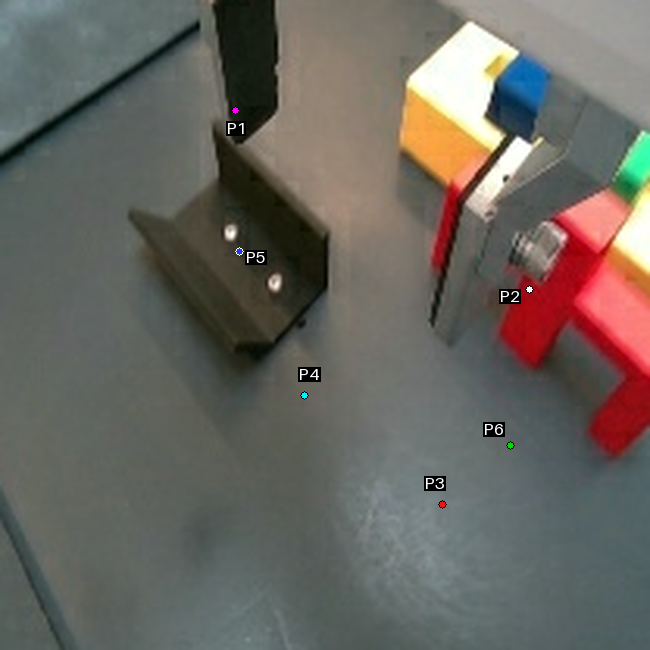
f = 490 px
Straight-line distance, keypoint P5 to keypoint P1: 201 mm.
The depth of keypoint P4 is 329 mm.
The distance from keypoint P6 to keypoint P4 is 135 mm.
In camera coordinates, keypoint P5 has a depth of 371 mm.
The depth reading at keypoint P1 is 173 mm.
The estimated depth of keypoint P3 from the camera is 301 mm.
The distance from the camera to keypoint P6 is 316 mm.
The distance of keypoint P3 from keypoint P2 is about 114 mm.
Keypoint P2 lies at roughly 306 mm from the camera.
